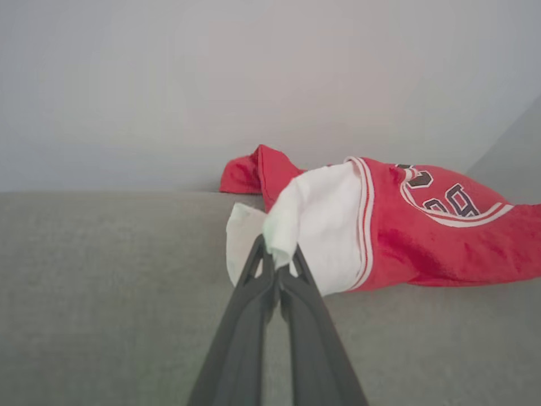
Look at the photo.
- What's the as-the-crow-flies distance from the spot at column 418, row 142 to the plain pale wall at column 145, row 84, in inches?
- Approx. 17.0 in
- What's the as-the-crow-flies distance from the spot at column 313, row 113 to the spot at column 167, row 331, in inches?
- Approx. 12.5 in
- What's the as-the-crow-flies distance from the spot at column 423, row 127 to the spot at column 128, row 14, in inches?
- Approx. 17.1 in
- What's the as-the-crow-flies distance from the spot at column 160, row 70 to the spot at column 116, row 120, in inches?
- Approx. 3.7 in
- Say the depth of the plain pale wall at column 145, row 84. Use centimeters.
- Approx. 32.0 cm
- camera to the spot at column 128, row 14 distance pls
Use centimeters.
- Approx. 26.3 cm
